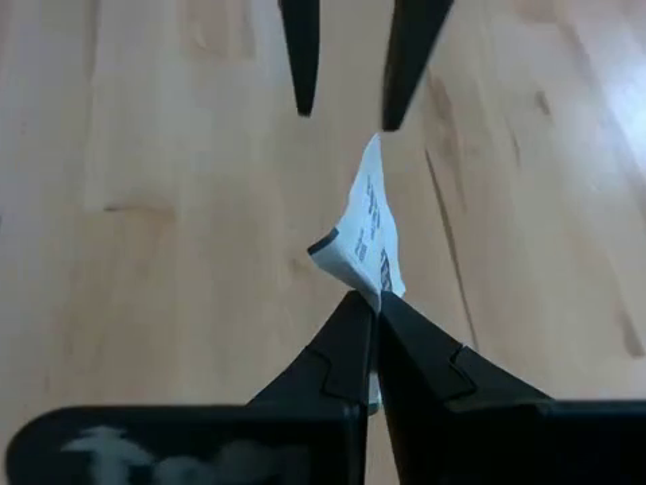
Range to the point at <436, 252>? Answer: 21.8 centimetres.
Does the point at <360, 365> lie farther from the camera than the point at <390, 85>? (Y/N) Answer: N.
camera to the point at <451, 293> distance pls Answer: 21.0 centimetres.
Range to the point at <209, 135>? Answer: 23.1 centimetres.
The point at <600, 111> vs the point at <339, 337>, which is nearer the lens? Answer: The point at <339, 337>.
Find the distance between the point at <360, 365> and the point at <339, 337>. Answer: 1.1 centimetres.
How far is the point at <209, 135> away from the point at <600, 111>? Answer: 23.8 centimetres.
